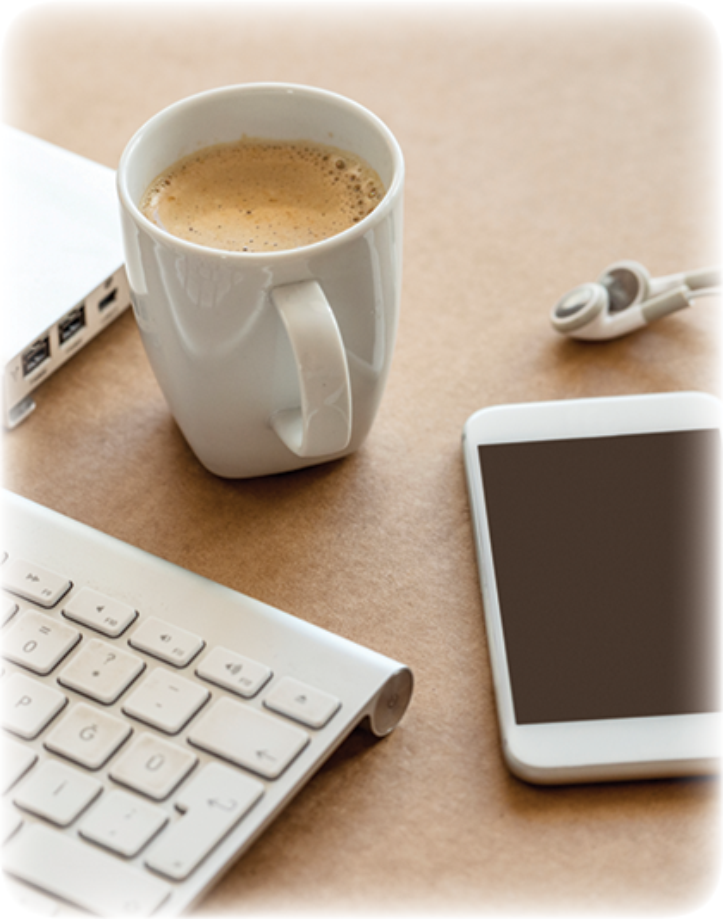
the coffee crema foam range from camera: 49.4 cm
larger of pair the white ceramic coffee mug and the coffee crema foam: the white ceramic coffee mug
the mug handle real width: 1.4 cm
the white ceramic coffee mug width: 7.6 cm
